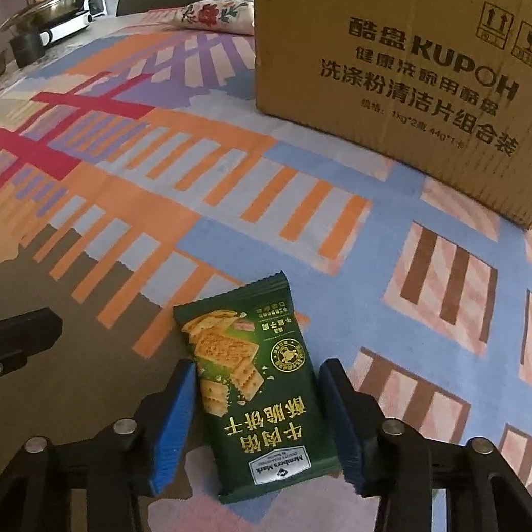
[INFO] object width the green cracker packet at (x=266, y=429): 4.3 centimeters
[INFO] depth reading for the cardboard box at (x=408, y=54): 12.7 centimeters
[INFO] real distance the green cracker packet at (x=266, y=429) to the cardboard box at (x=408, y=54): 19.7 centimeters
